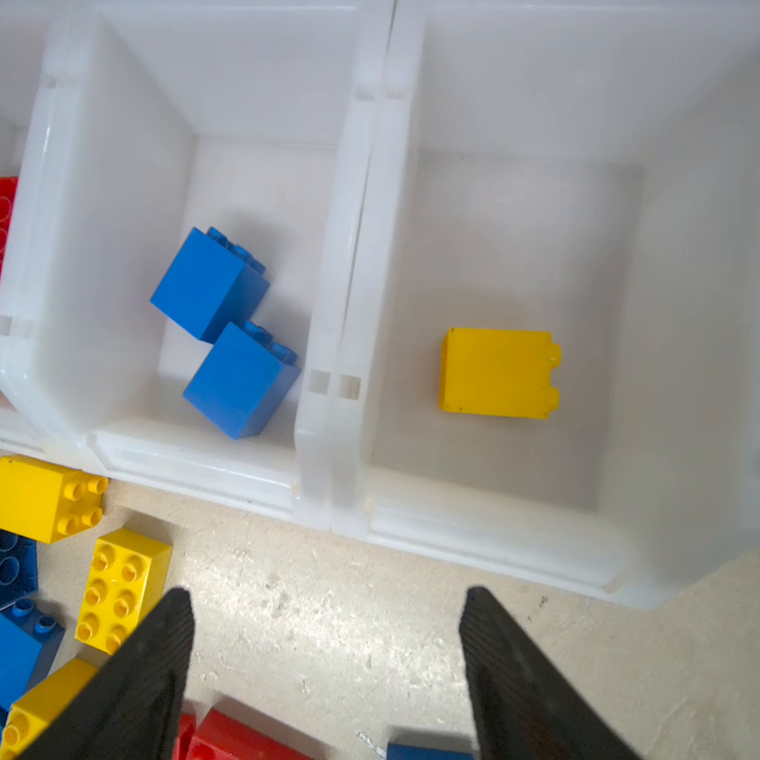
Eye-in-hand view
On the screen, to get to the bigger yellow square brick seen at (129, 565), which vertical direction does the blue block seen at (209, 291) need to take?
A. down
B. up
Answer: A
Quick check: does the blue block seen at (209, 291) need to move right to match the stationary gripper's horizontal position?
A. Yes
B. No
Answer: A
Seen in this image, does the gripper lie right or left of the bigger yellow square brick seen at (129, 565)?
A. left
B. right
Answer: B
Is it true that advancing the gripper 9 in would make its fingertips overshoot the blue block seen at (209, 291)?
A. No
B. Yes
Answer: B
